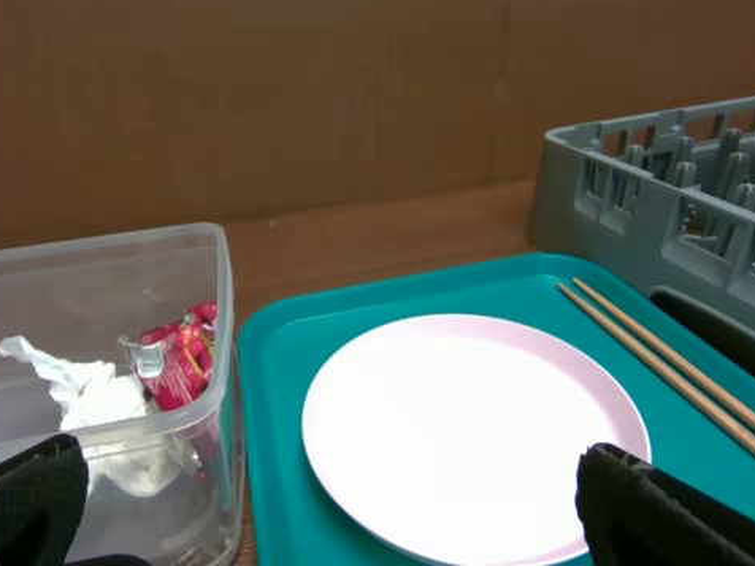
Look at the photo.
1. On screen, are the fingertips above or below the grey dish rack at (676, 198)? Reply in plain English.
The fingertips appear below the grey dish rack at (676, 198) in the camera image.
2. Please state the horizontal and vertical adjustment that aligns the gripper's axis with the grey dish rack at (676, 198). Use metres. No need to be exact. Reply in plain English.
To line the gripper up with the grey dish rack at (676, 198) in its own frame, it should move 0.23m right and 0.03m down.
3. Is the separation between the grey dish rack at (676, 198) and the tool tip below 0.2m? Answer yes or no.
no
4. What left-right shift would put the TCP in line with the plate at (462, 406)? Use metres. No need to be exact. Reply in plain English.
The arm's lateral step to align the jaws with the plate is 0.08m right.
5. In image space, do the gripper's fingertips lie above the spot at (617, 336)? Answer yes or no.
No.
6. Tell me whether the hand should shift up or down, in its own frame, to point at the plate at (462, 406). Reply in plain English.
For pointing at the plate at (462, 406), the required vertical shift in gripper coordinates is down.
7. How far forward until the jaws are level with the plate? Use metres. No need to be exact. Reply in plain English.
Projected onto the approach axis, the distance from the fingertips to the plate comes to 0.18m.
